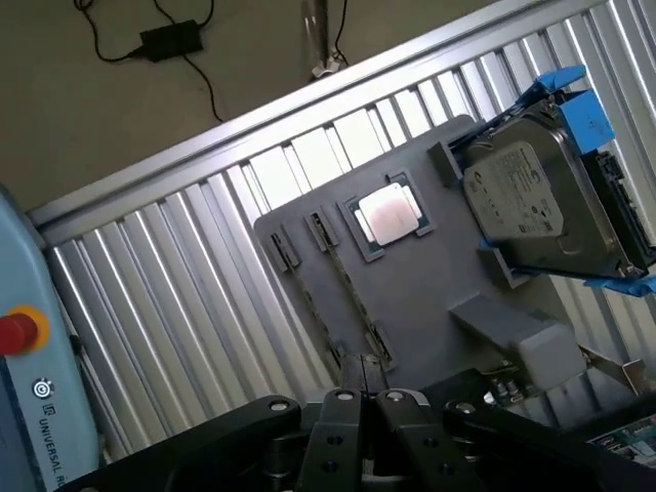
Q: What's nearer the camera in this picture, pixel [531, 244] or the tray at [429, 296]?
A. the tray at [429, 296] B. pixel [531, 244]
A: B.
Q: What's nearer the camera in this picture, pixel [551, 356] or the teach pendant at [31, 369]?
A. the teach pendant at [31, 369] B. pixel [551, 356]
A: B.
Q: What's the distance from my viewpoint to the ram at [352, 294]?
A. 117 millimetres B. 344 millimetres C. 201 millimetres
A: B.
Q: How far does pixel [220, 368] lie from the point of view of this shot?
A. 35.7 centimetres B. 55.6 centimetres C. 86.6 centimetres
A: A.
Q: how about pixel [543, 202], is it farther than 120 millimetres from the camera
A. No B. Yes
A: B.
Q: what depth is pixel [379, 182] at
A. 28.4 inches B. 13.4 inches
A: B.
